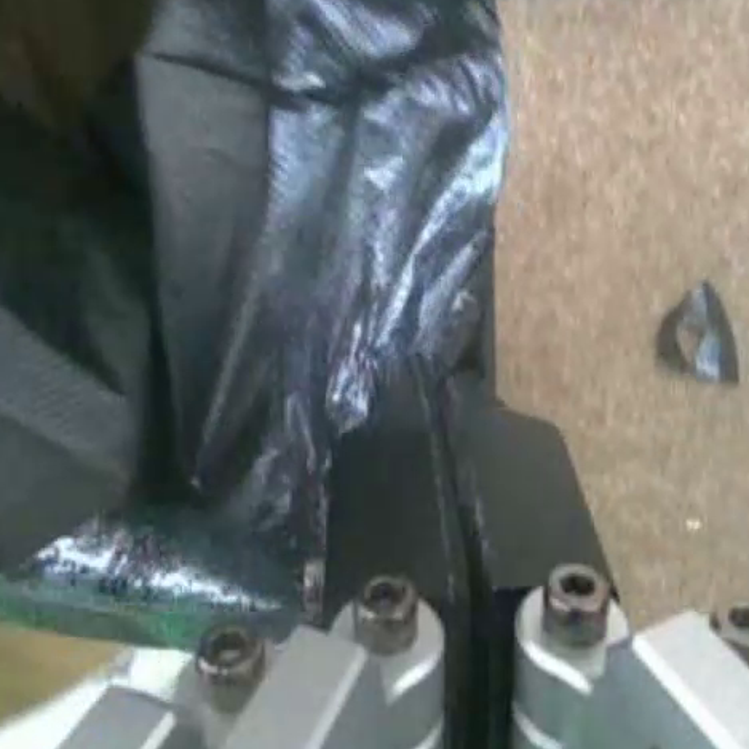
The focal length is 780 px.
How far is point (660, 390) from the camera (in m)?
0.429
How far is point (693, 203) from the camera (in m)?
0.463
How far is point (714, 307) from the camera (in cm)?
43.6
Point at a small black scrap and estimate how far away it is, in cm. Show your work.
Pixel: (697, 344)
Opposite edges: (658, 332), (732, 332)
Apparent span = 732 - 658 = 74 px
Real span: about 3.9 cm
Distance from the camera = focal length * real span / apparent span = 780 * 3.9 / 74 = 41.1 cm
